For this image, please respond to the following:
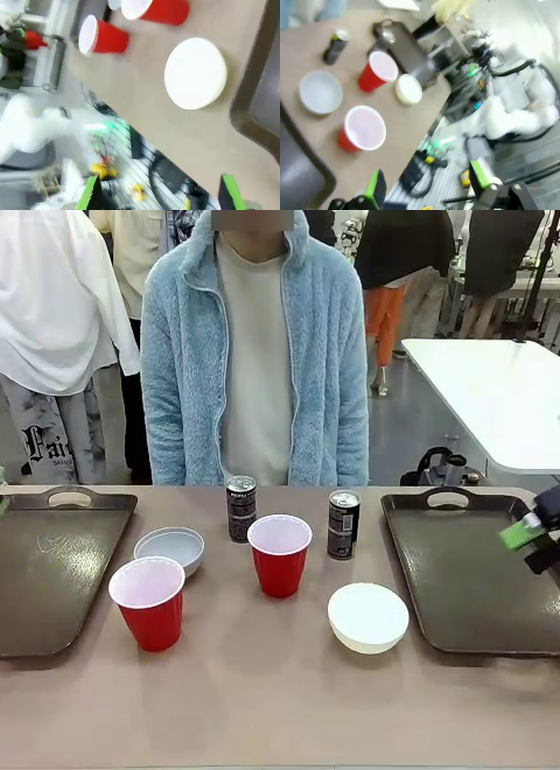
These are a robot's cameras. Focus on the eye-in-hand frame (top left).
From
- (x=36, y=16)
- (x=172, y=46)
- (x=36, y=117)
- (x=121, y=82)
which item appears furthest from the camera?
(x=36, y=16)

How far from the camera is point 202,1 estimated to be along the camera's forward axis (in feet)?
1.22

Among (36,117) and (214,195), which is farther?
(36,117)

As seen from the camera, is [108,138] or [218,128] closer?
[218,128]

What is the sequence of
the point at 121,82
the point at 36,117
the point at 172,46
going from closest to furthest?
the point at 172,46 < the point at 121,82 < the point at 36,117

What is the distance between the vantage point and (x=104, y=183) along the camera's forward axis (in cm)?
86.6

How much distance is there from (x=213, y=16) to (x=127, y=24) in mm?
271

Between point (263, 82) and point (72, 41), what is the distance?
2.471 feet

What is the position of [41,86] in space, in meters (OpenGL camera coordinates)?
(-2.007, 0.393, -4.075)

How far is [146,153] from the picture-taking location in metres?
0.71

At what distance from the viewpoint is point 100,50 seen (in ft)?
1.68

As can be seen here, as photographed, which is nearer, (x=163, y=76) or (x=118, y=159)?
(x=163, y=76)

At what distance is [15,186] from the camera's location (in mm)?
3288

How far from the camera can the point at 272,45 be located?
265 mm

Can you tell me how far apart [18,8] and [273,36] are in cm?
374.4

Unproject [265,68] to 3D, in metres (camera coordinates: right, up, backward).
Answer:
(0.182, 0.057, -0.275)

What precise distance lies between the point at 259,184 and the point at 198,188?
25.8 cm

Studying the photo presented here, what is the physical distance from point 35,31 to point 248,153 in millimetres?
3821

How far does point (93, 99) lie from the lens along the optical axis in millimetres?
926

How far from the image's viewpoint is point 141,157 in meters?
0.72

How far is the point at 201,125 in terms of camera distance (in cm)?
37.1

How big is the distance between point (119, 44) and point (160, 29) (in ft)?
0.41

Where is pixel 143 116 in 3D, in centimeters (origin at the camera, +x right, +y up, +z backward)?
(0.8, -2.8, -50.2)
